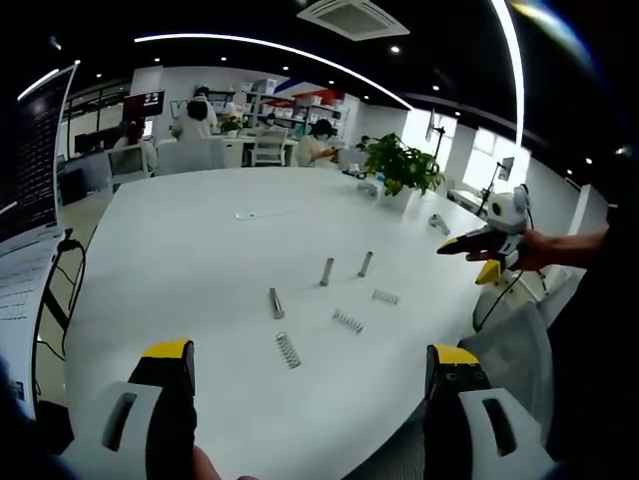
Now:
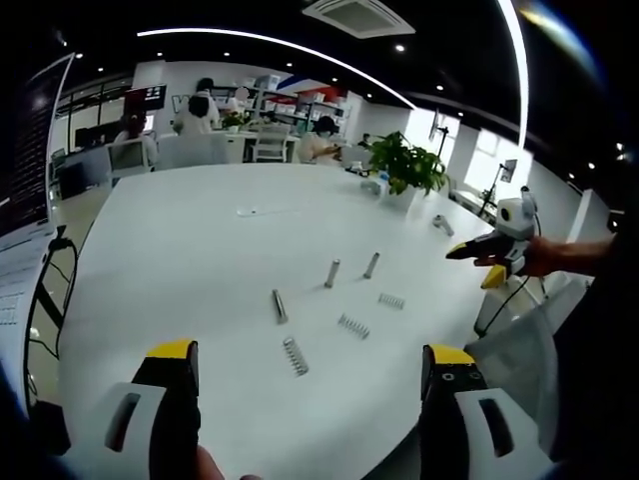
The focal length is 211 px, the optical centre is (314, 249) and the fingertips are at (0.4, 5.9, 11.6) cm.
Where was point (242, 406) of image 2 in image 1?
[237, 399]
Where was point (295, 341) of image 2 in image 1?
[287, 335]
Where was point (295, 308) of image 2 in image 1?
[291, 305]
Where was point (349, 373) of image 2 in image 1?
[343, 367]
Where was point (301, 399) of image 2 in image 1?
[296, 396]
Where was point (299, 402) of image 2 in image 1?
[294, 399]
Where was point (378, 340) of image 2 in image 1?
[373, 336]
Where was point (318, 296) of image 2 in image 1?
[313, 294]
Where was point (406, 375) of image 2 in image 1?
[403, 373]
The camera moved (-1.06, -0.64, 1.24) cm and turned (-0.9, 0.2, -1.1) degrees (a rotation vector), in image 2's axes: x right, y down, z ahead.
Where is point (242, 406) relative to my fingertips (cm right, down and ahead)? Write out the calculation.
Match in image 1: (237, 399)
Lens distortion: too large to triangulate
Depth by eye ~ 17.9 cm
Right of the camera ~ -8.1 cm
Down from the camera ~ 17.7 cm
Offset = (right, down, depth) - fingertips = (-8.1, 17.7, 17.9) - (0.4, 5.9, 11.6) = (-8.5, 11.8, 6.3) cm
Would the fingertips close on that exact spot? no
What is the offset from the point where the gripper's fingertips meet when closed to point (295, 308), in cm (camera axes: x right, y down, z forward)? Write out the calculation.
Match in image 1: (291, 305)
Lens distortion: small
Corrected for the turn = (291, 305) rotated by (0.9, -0.2, 1.1) degrees = (289, 301)
Disparity in y = 301 - 308 = -7 px, too small to triangulate
Depth by eye ~ 32.5 cm
Right of the camera ~ -3.0 cm
Down from the camera ~ 9.4 cm
Offset = (right, down, depth) - fingertips = (-3.0, 9.4, 32.5) - (0.4, 5.9, 11.6) = (-3.4, 3.5, 20.9) cm
Would the fingertips close on that exact spot? no
